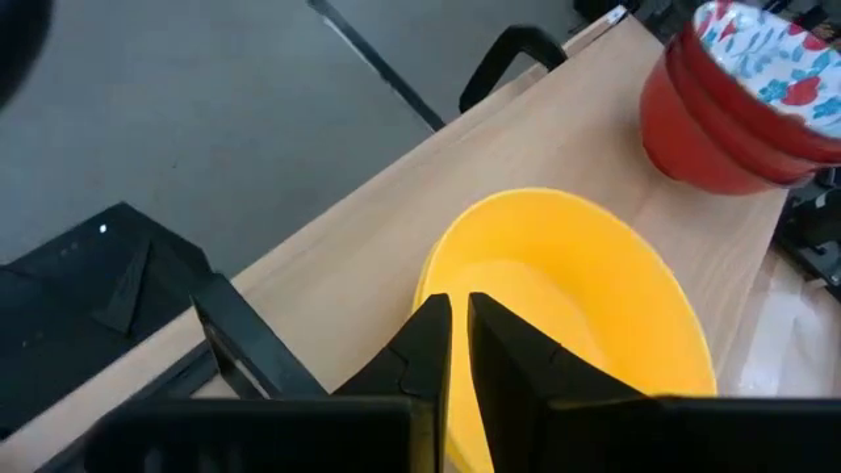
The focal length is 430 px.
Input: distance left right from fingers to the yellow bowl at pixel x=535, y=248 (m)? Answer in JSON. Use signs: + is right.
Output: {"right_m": 0.041}
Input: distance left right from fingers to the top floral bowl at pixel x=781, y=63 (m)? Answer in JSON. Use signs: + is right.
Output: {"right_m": 0.221}
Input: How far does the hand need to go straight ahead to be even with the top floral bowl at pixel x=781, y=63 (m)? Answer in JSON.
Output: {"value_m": 0.200}
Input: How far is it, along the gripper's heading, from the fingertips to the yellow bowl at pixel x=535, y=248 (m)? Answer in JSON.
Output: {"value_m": 0.088}
